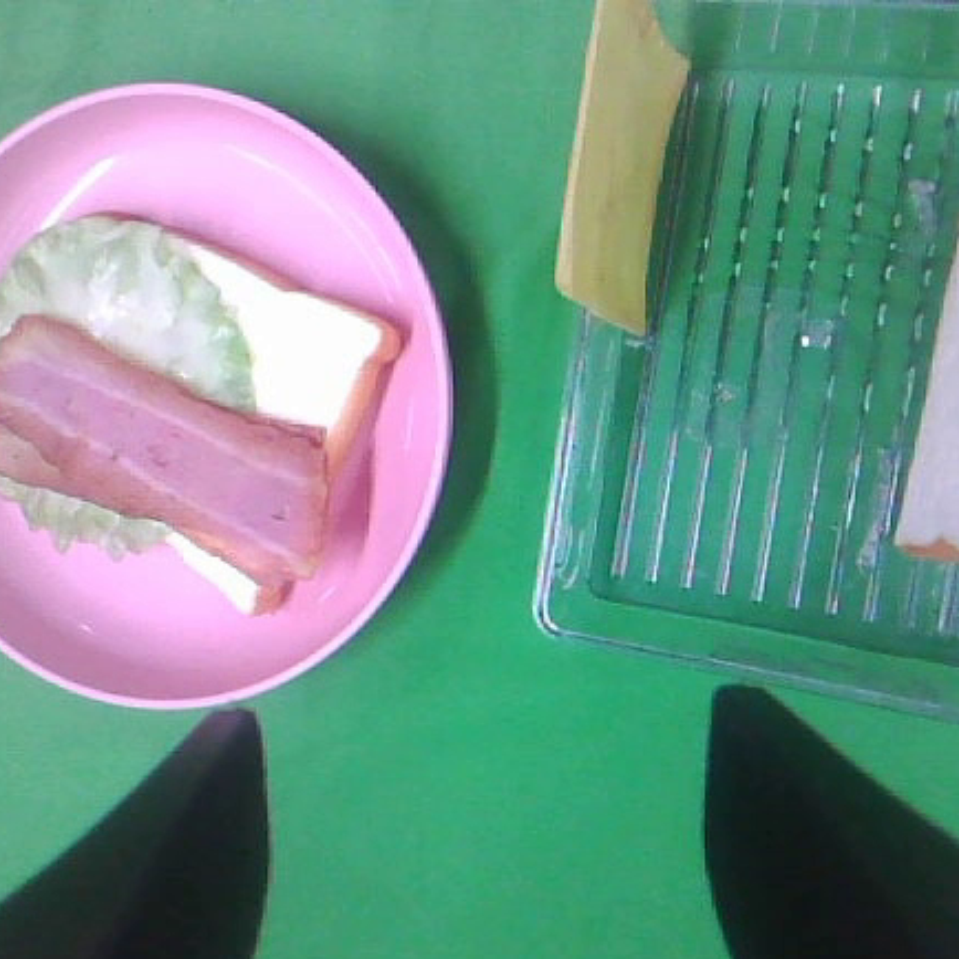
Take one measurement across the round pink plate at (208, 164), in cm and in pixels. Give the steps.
Actual size ~ 20.6 cm
Edge pixels: (169, 85), (169, 705)
Size in the image = 705 - 85 = 620 px
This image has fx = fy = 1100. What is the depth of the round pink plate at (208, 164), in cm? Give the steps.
Depth = focal length * actual size / size in the image = 1100 * 20.6 / 620 = 36.5 cm
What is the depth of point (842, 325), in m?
0.34
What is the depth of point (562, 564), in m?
0.36
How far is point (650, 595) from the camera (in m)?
0.36
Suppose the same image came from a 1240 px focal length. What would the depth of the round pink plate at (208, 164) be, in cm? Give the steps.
Depth = focal length * actual size / size in the image = 1240 * 20.6 / 620 = 41.2 cm
